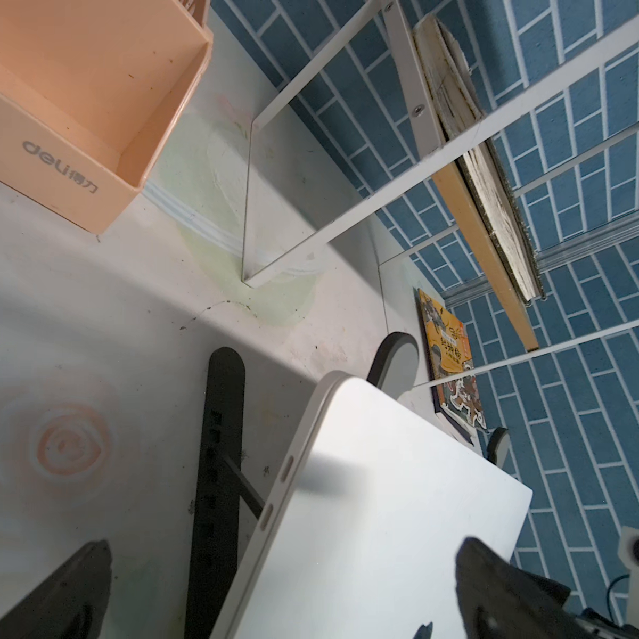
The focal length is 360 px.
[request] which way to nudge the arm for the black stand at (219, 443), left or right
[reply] left
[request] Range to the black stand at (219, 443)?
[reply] 21.1 cm
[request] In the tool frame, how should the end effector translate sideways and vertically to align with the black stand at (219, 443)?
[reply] left by 3.8 cm and down by 6.1 cm
